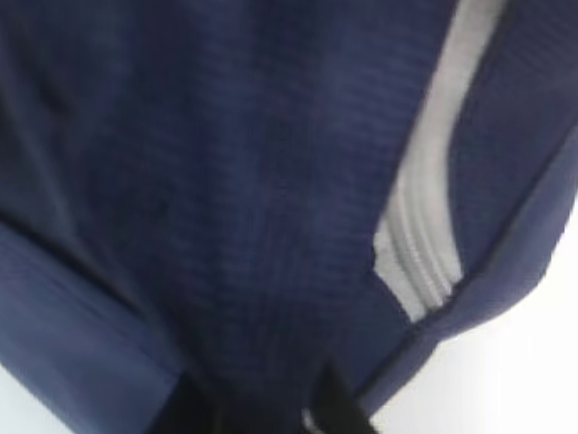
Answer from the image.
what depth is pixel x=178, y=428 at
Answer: 90 millimeters
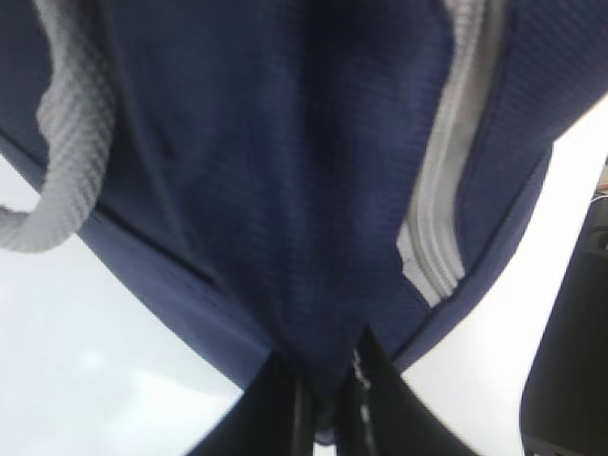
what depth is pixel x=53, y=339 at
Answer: 340 millimeters
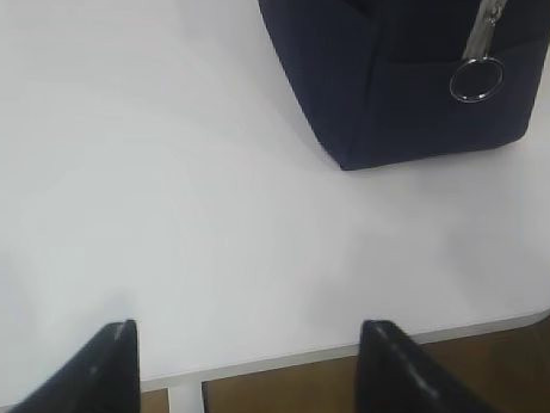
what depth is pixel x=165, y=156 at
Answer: 480 millimeters
